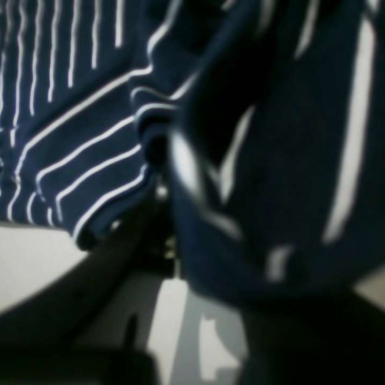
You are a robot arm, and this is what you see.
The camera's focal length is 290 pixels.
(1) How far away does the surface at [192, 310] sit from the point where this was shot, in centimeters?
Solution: 16 cm
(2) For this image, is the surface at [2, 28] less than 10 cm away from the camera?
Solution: no
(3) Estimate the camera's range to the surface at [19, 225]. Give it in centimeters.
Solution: 23 cm
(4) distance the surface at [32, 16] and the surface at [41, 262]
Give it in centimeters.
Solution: 19 cm
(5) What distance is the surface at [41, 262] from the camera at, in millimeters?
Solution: 219 mm
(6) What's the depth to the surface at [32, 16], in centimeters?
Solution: 23 cm
